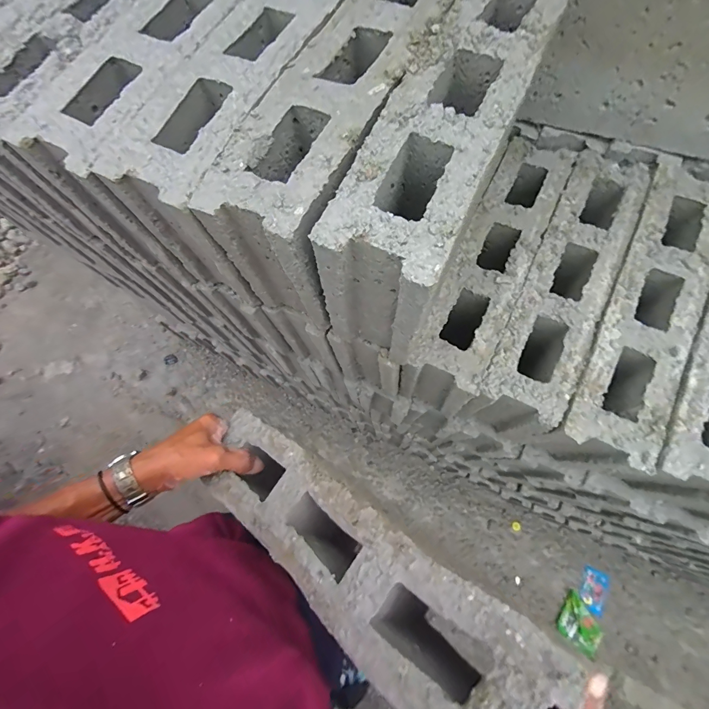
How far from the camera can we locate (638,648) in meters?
1.133

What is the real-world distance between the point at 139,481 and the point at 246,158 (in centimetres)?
33.4

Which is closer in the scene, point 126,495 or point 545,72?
point 126,495

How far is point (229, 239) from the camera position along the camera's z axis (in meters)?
0.318

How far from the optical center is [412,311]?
0.292 meters

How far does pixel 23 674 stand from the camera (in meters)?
0.163

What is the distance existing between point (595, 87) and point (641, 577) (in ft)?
4.741

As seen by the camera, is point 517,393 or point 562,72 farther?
point 562,72

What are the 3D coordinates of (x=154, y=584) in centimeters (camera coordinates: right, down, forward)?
(-14.5, 16.6, 26.0)

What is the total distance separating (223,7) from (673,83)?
20.96 inches

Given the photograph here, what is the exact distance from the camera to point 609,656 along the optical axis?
1.135m

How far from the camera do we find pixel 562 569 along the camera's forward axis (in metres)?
1.226

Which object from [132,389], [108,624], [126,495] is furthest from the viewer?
[132,389]

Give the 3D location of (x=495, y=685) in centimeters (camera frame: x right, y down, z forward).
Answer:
(9.0, 21.0, 22.8)

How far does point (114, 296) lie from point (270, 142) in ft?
5.790

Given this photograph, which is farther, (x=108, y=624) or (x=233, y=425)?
(x=233, y=425)

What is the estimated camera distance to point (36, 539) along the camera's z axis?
22.4 cm

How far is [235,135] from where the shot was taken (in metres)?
0.304

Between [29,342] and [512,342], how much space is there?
2121mm

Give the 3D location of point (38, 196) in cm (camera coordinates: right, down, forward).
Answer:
(-38.5, -19.2, 43.9)

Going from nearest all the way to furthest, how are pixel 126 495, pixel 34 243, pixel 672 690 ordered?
pixel 126 495 < pixel 672 690 < pixel 34 243

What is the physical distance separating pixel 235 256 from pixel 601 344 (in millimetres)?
419

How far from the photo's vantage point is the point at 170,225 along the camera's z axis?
0.364m
